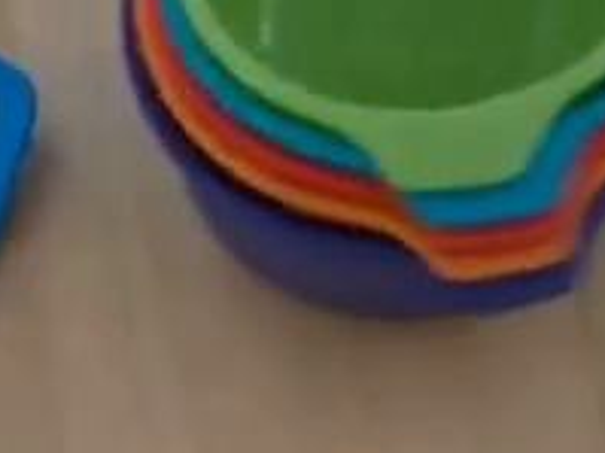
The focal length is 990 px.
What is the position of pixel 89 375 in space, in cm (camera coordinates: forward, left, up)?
(18.7, 4.1, -2.8)

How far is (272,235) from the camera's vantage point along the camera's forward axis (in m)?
0.15

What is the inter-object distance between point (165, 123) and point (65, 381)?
0.217ft

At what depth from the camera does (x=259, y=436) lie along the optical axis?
18.2 cm

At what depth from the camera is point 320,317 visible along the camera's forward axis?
0.19 meters

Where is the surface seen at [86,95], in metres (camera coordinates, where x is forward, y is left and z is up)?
(0.208, 0.045, 0.028)

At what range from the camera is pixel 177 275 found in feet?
0.63

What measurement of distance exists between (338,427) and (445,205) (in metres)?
0.06

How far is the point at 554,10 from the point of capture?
16.4 cm

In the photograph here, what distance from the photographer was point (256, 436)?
0.596ft

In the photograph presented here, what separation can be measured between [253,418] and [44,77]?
86 mm

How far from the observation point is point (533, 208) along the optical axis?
13.4 cm

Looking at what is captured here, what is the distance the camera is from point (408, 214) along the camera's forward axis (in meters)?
0.13

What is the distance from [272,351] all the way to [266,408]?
11 mm

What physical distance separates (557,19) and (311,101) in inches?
1.86

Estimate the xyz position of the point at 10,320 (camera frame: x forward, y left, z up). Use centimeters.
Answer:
(19.1, 5.8, -1.8)

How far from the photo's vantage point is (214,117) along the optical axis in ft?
0.46

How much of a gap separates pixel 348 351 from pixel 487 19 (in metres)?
0.06
